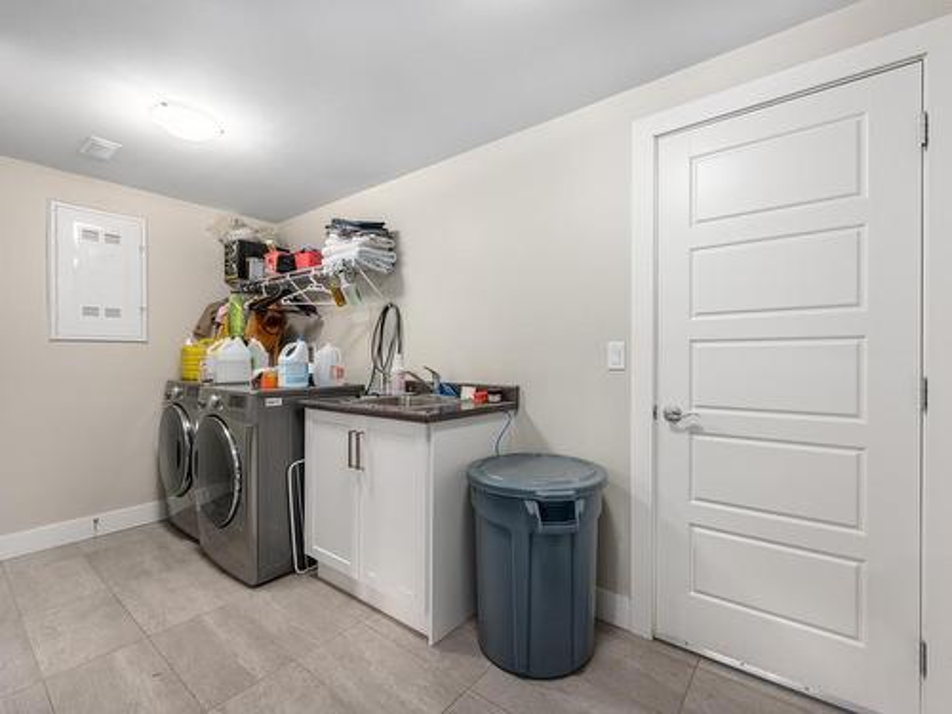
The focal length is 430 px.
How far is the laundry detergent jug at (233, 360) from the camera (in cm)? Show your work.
Edge pixels: (233, 338), (233, 384)
Real span: about 27.5 cm
Span in the image = 384 - 338 = 46 px
Distance from the camera = focal length * real span / span in the image = 430 * 27.5 / 46 = 257.1 cm
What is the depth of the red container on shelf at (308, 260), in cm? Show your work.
Edge pixels: (294, 258), (322, 258)
Real span: about 17.8 cm
Span in the image = 322 - 294 = 28 px
Distance from the camera = focal length * real span / span in the image = 430 * 17.8 / 28 = 273.4 cm
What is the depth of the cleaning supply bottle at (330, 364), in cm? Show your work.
Edge pixels: (328, 343), (328, 386)
Real span: about 24.8 cm
Span in the image = 386 - 343 = 43 px
Distance from the camera = focal length * real span / span in the image = 430 * 24.8 / 43 = 248.0 cm
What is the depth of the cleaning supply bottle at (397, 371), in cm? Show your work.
Edge pixels: (397, 352), (396, 395)
Real span: about 23.9 cm
Span in the image = sqrt((397 - 396)^2 + (395 - 352)^2) = 43 px
Distance from the camera = focal length * real span / span in the image = 430 * 23.9 / 43 = 239.0 cm
